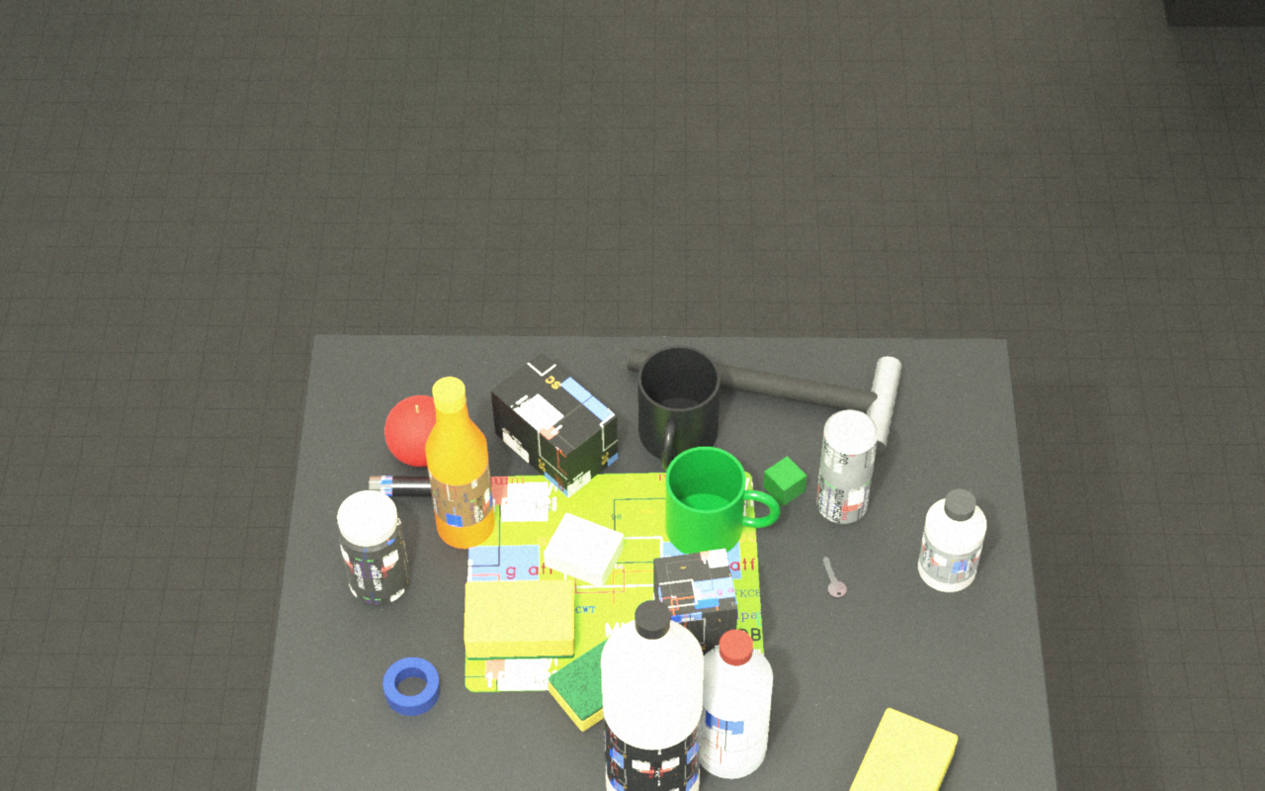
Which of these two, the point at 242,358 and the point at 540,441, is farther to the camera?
the point at 242,358

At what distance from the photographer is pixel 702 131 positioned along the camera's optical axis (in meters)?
3.679

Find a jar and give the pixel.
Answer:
[373, 547]

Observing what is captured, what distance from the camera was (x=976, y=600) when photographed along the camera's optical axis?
7.093ft

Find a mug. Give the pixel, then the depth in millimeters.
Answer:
(678, 390), 2295 millimeters

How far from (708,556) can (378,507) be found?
337 millimetres

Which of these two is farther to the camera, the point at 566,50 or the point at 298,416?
the point at 566,50

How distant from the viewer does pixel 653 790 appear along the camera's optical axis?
196.0 cm

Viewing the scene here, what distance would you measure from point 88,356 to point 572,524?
4.814 feet

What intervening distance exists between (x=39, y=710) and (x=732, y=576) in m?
1.292

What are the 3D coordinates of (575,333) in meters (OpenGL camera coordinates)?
(-0.090, 0.098, -3.422)

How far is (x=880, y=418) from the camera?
2263 millimetres

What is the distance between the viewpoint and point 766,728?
2009 millimetres

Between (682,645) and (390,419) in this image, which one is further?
(390,419)

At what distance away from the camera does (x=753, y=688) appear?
6.351ft

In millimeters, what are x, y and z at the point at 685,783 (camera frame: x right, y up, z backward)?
(48, -355, -1975)

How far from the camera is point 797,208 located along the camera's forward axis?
11.726 ft

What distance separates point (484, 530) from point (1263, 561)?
145.1cm

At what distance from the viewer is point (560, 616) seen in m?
2.108
